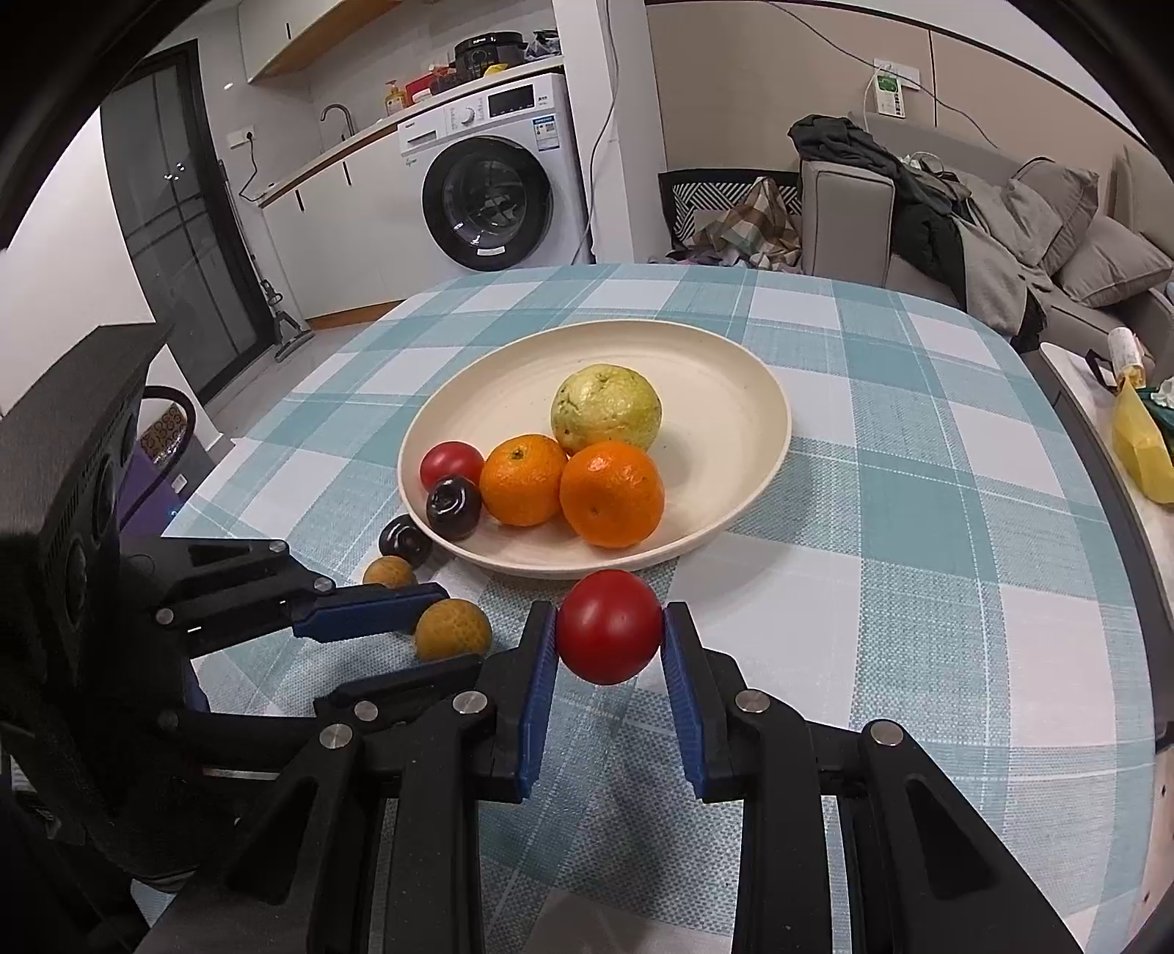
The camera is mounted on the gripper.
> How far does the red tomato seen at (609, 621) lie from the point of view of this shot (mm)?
approx. 111 millimeters
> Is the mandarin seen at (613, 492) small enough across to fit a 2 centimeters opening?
nope
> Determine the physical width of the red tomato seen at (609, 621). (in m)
approx. 0.028 meters
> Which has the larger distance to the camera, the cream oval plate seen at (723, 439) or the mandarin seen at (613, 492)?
the cream oval plate
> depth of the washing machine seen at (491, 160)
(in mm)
approx. 1396 millimeters
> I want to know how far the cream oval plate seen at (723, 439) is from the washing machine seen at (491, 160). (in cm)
approx. 189.1 centimeters
